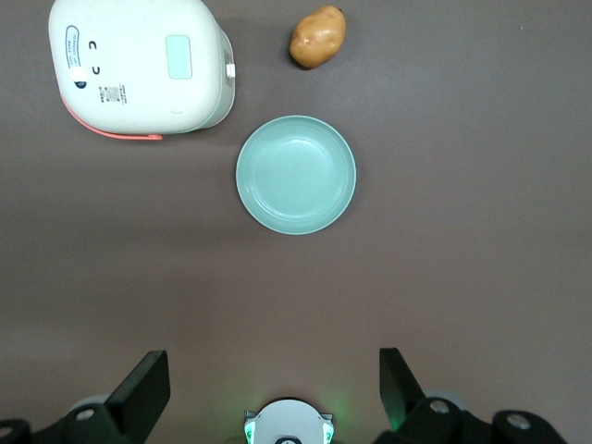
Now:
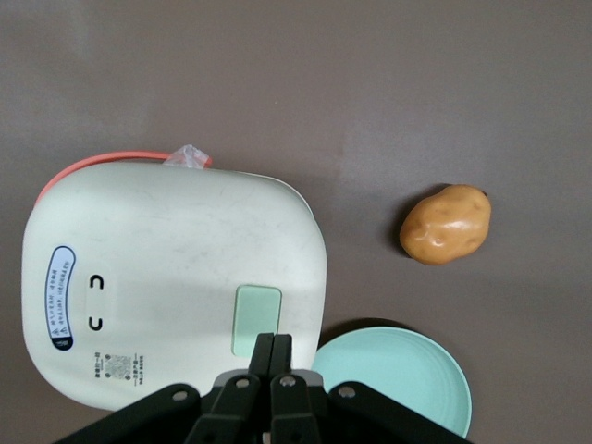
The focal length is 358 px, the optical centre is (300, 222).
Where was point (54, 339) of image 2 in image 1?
[76, 83]
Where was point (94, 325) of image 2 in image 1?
[96, 71]
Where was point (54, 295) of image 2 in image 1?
[71, 56]
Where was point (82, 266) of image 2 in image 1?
[83, 36]
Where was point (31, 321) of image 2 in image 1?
[62, 74]
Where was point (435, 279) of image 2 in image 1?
[323, 83]
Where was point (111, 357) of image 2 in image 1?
[107, 88]
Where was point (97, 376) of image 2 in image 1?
[102, 102]
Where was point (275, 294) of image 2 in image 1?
[185, 39]
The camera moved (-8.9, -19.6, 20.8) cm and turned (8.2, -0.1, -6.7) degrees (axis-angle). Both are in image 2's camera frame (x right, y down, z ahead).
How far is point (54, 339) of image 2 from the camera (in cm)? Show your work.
Match in image 1: (76, 83)
Lens distortion: small
Corrected for the turn = (76, 83) rotated by (-8.2, 0.1, 6.7) degrees = (102, 116)
Disparity in y = 116 − 339 = -223 px
Pixels from centre = 116 − 222 = -106 px
Depth = (focal length × move down − pixels from centre × move ahead) / disparity = (358 × (-19.6) − (-106) × 20.8) / (-223) = (-7016.8 − (-2204.8)) / (-223) = -4812 / (-223) = 21.6 cm
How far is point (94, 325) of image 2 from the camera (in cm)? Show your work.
Match in image 1: (96, 71)
Lens distortion: small
Corrected for the turn = (96, 71) rotated by (-8.2, 0.1, 6.7) degrees = (122, 107)
Disparity in y = 107 − 325 = -218 px
Pixels from centre = 107 − 222 = -115 px
Depth = (focal length × move down − pixels from centre × move ahead) / disparity = (358 × (-19.6) − (-115) × 20.8) / (-218) = (-7016.8 − (-2392)) / (-218) = -4624.8 / (-218) = 21.2 cm
